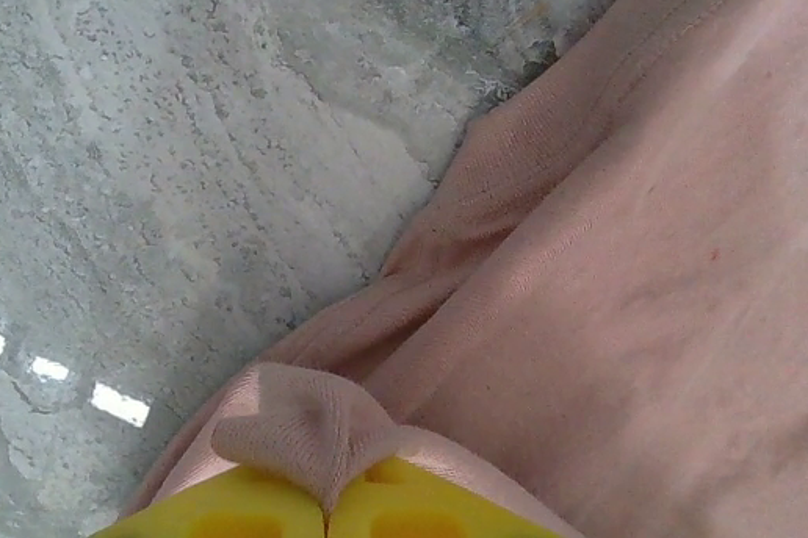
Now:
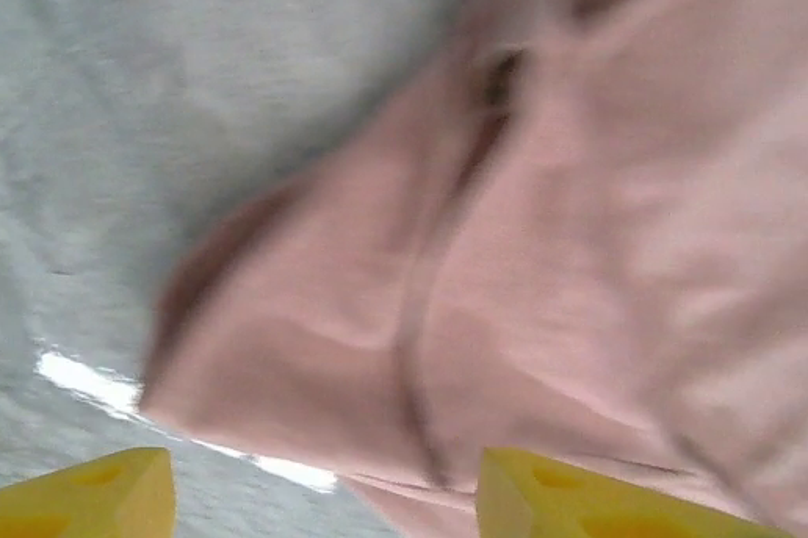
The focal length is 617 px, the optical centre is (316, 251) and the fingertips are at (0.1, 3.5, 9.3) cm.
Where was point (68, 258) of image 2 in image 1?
[49, 399]
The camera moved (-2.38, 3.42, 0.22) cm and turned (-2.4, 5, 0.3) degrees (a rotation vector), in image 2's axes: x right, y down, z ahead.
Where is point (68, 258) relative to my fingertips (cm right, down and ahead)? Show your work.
Match in image 1: (49, 399)
Lens distortion: small
Corrected for the turn = (49, 399) rotated by (2.4, -5, -0.3) degrees = (-14, 379)
Parallax in y = 379 - 258 = 121 px
Pixels from centre = 379 - 251 = 128 px
Depth = (focal length * move down - pixels from centre * move ahead) / parallax = (617 * 3.42 - 128 * 0.22) / 121 = (2110.14 - 28.16) / 121 = 2081.98 / 121 = 17.2 cm
Right of the camera = (x - centre x) * depth / focal length = (68 - 316) * 17.2 / 617 = -6.9 cm
Down from the camera = (y - centre y) * depth / focal length = (258 - 251) * 17.2 / 617 = 0.2 cm
Offset = (right, down, depth) - fingertips = (-6.9, 0.2, 17.2) - (0.1, 3.5, 9.3) = (-7.0, -3.3, 7.9) cm
Is that point where the fingertips would close? no
